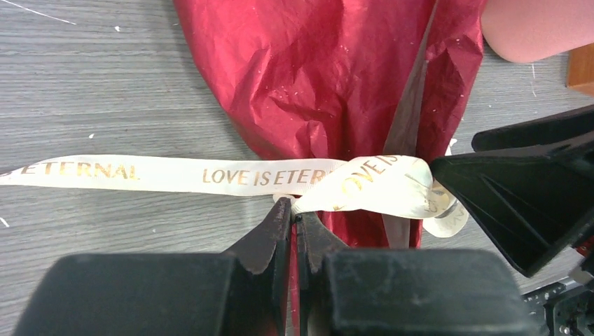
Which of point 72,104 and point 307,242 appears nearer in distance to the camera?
point 307,242

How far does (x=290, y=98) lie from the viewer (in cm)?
19.2

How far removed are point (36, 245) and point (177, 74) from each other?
14.0cm

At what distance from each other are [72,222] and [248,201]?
115 millimetres

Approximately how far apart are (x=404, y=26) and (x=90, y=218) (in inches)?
10.80

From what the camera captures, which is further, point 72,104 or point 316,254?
point 72,104

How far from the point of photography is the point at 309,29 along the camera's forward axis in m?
0.22

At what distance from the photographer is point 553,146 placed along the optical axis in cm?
13.4

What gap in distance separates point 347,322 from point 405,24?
270 millimetres

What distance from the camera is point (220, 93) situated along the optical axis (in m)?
0.18

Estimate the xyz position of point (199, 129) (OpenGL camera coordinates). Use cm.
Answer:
(-7.0, 3.0, -21.9)

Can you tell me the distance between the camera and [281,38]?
17.8cm

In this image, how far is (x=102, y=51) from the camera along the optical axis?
19.5 cm

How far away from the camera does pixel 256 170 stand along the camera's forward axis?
19.9 centimetres

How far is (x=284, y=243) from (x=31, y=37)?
0.21m

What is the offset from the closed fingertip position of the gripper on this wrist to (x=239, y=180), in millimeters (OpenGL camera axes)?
(-36, 11, -57)

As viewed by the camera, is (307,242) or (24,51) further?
(24,51)

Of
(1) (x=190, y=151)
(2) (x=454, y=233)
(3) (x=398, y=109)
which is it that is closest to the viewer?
(1) (x=190, y=151)

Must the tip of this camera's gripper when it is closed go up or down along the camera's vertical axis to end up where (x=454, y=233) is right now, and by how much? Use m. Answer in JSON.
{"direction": "down", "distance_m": 0.043}

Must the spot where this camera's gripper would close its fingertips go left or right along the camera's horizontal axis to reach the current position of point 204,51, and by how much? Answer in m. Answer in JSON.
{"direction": "left", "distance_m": 0.050}

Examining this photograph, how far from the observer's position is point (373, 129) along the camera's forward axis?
24.8 cm

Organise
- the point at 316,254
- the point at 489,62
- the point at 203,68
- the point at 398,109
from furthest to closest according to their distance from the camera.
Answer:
1. the point at 489,62
2. the point at 398,109
3. the point at 203,68
4. the point at 316,254

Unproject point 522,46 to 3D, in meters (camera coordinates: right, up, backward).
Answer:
(0.221, 0.121, -0.293)

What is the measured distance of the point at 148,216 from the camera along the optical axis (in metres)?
0.21

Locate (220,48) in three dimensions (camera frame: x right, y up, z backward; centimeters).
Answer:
(-4.3, 6.8, -16.9)

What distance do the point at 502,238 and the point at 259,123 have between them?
147mm

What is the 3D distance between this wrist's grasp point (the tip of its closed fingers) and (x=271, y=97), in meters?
0.07
